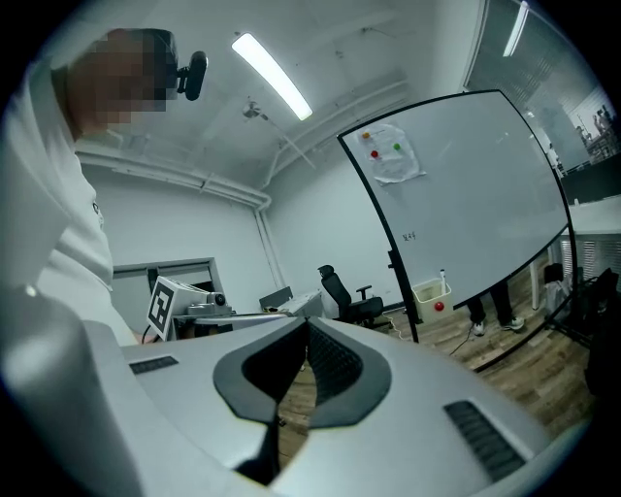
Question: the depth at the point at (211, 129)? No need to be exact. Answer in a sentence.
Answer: I'd estimate 5 feet.

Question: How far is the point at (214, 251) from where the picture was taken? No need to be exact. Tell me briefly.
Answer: Maybe 6 feet.

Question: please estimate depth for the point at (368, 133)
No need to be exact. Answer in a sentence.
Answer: The camera is 2 feet from the point at (368, 133).

